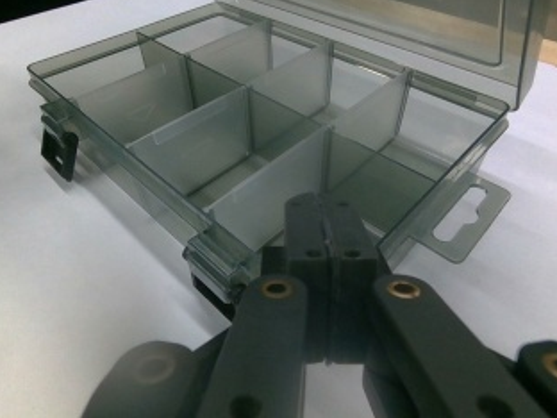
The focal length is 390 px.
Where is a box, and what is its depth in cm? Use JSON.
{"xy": [288, 91], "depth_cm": 20.0}
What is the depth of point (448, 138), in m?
0.192
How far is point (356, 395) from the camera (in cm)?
12.2
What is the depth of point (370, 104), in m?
0.172
